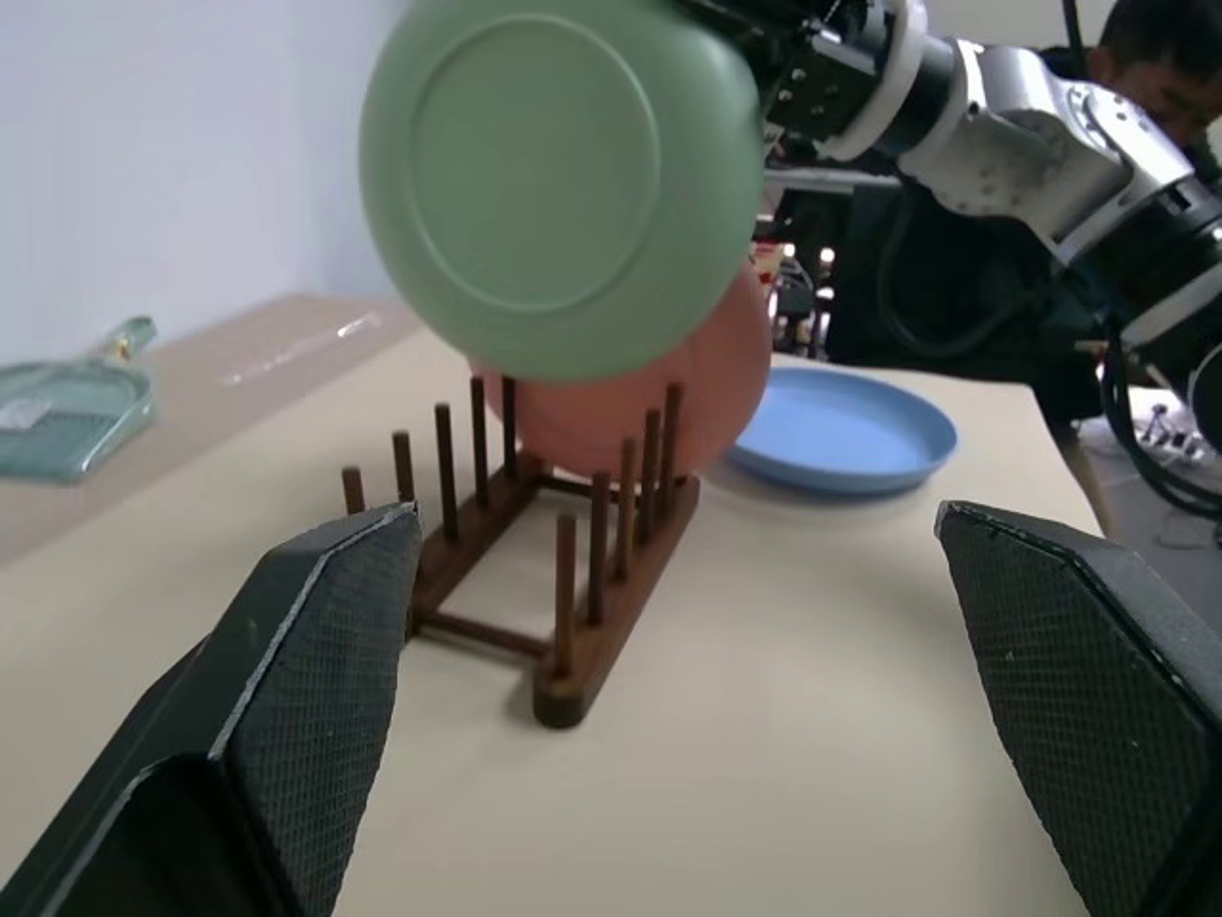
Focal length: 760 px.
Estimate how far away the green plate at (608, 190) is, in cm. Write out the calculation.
Physical span ≈ 16.1 cm
Opposite edges: (363, 190), (760, 190)
Span in pixels = 760 - 363 = 397 px
Depth = focal length * physical span / span in pixels = 760 * 16.1 / 397 = 30.8 cm
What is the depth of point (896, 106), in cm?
29.8
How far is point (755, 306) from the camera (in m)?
0.392
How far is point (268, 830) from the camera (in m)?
0.061
